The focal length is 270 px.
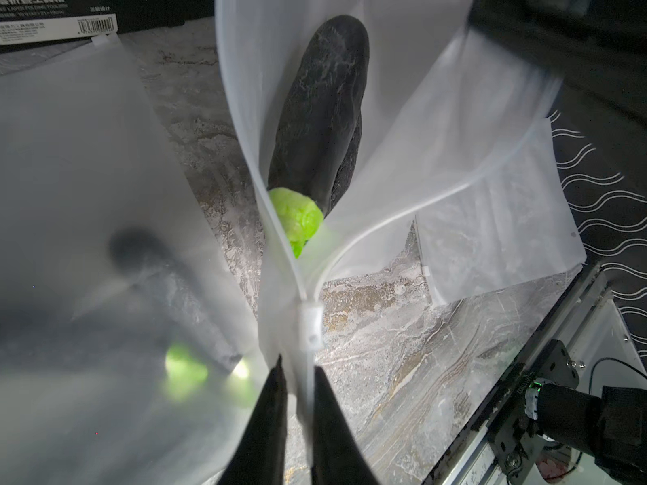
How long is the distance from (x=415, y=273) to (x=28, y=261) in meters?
0.369

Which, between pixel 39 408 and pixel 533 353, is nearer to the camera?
pixel 39 408

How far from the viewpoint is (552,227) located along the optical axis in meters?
0.504

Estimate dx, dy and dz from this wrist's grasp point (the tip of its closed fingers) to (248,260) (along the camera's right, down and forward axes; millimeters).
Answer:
(-63, -30, 156)

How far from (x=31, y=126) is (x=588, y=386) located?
2.536ft

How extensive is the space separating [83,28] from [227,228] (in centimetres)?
19.0

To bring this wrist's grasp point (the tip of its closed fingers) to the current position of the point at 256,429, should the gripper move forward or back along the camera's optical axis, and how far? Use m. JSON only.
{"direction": "back", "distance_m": 0.030}

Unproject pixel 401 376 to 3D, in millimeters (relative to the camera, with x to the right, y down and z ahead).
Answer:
(86, 141, 324)

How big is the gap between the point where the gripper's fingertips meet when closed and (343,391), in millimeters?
214

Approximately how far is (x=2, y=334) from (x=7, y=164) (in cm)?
11.3

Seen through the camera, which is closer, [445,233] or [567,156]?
[445,233]

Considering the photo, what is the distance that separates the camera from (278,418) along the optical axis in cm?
7.3

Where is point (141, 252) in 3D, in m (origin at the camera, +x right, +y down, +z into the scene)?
(-0.151, 0.008, 0.211)

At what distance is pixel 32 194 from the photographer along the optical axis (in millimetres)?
180

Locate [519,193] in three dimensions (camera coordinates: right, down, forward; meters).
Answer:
(0.316, -0.076, 0.471)

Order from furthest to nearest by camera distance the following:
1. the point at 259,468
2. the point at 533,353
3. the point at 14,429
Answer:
the point at 533,353 > the point at 14,429 > the point at 259,468

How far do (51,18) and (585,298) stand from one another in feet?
2.536

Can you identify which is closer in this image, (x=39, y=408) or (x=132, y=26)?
(x=39, y=408)

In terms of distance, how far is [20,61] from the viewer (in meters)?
0.182

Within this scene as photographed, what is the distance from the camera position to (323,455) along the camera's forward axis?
0.063m

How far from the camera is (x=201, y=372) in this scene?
0.737ft

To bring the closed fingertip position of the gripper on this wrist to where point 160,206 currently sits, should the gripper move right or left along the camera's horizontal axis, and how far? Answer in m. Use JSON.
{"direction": "left", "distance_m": 0.132}

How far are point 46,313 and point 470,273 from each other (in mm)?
452

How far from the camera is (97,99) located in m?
0.204

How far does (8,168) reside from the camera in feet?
0.573

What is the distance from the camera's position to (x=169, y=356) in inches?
8.48

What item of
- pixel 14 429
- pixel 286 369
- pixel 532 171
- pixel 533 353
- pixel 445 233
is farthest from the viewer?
pixel 532 171
